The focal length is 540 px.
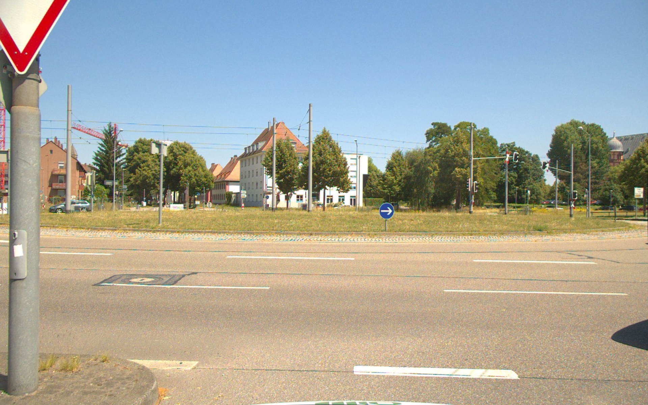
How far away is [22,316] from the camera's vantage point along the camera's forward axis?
6921mm

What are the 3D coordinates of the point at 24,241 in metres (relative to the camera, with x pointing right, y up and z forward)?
(-9.67, -1.27, 17.29)

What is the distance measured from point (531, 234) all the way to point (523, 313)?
1429cm

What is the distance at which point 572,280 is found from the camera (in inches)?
403

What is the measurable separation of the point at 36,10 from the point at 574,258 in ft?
43.5

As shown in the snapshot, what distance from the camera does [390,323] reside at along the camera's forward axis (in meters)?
6.65

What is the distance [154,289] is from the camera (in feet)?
28.9

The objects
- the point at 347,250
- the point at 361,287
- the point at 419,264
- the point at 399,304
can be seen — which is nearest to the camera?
the point at 399,304

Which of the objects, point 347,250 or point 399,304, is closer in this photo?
point 399,304

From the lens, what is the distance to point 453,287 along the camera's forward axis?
9.25 m

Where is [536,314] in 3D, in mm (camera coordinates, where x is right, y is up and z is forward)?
(2771, -1467, 7297)

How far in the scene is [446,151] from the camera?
258ft

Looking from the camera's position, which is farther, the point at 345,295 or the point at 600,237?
the point at 600,237

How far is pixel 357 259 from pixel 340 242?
457 centimetres

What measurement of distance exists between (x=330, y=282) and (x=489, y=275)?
3.35 metres

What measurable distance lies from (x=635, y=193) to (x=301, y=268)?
198ft

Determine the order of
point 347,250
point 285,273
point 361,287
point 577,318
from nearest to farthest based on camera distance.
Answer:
1. point 577,318
2. point 361,287
3. point 285,273
4. point 347,250

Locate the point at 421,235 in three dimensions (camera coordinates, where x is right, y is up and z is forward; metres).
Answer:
(3.26, -1.24, 19.29)

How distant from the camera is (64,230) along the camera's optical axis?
20.6 metres

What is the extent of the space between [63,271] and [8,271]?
44.3 inches

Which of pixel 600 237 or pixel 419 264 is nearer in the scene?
pixel 419 264

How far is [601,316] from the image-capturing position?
714cm

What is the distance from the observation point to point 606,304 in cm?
799
